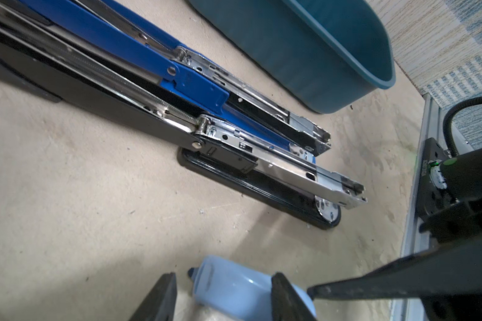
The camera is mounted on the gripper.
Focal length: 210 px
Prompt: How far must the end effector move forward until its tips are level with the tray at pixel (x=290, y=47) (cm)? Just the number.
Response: 15.1

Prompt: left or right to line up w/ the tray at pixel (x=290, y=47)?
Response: right

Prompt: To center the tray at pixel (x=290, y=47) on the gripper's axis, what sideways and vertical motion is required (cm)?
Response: 6.5 right; 9.4 up

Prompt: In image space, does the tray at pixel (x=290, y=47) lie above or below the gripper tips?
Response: above

